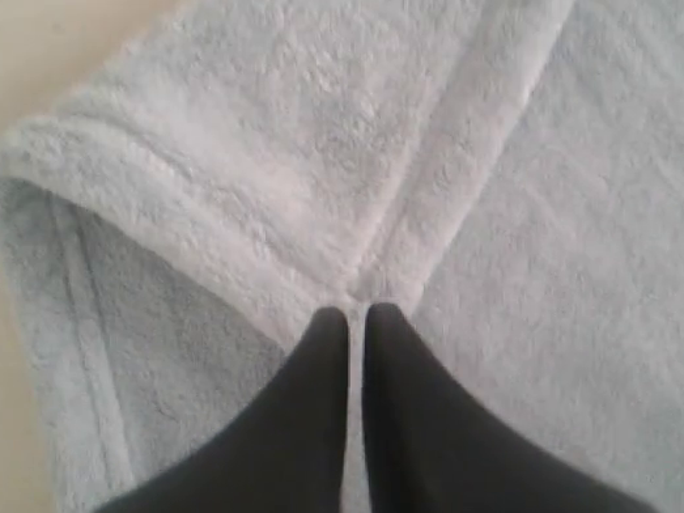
[request] the spot at (22, 306) or the spot at (574, 503) nearer to camera
[reply] The spot at (574, 503)
[request] From the camera, how far is the spot at (491, 323)? A rough figure will do.
[reply] 20 cm
[request] How far does the camera sit from the spot at (382, 84)? A rough figure will do.
[reply] 19 cm
[request] distance from camera to the spot at (239, 41)? A rough figure will do.
[reply] 19 cm
[request] How long would a straight line from the spot at (574, 503) to the spot at (491, 323) be? A rough figure will do.
[reply] 14 cm
